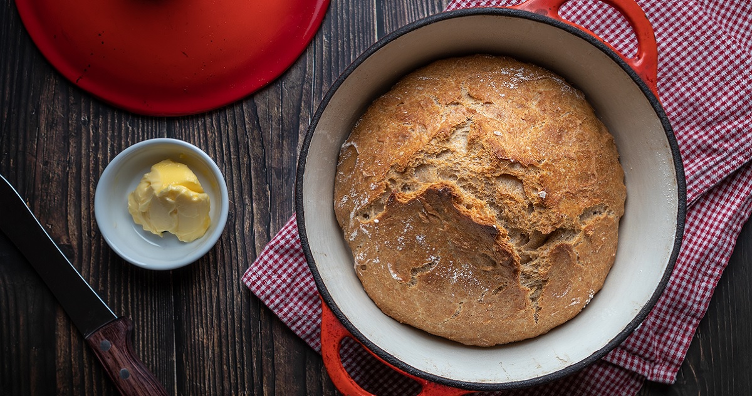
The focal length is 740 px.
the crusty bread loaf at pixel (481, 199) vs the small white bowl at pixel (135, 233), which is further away small white bowl
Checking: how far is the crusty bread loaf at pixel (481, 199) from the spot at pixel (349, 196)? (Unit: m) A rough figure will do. 0.08
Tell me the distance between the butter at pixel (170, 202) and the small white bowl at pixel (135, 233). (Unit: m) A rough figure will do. 0.05
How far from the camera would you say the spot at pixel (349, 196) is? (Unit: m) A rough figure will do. 0.47
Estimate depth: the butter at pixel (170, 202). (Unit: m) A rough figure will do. 0.51
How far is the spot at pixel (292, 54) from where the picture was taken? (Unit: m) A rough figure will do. 0.54
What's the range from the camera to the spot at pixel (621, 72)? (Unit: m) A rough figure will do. 0.45
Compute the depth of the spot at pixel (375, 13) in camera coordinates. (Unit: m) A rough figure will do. 0.54
